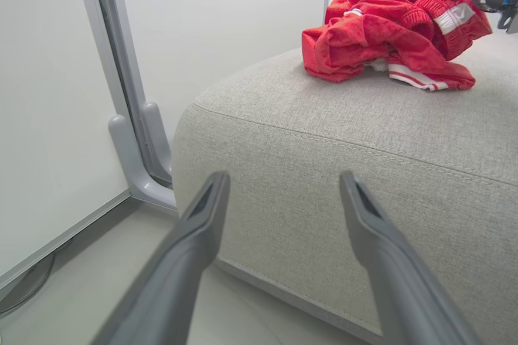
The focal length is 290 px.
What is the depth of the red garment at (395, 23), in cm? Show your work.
Actual size ≈ 17.4 cm
Endpoints: (326, 23), (488, 23)
Apparent size = 488 − 326 = 162 px
Distance from the camera = focal length × actual size ÷ apparent size = 290 × 17.4 ÷ 162 = 31.1 cm
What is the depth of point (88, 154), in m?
0.522
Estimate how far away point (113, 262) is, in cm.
55.5
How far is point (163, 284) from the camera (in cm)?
6.4
